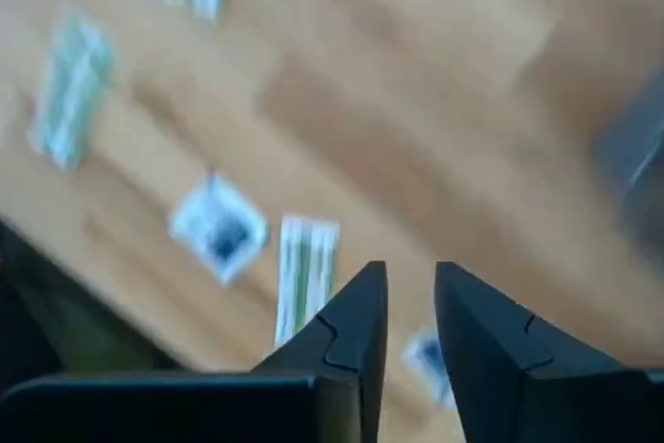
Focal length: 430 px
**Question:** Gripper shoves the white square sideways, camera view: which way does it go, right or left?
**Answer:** left

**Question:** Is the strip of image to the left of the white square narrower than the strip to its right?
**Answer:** yes

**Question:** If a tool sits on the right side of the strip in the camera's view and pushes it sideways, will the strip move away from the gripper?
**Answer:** yes

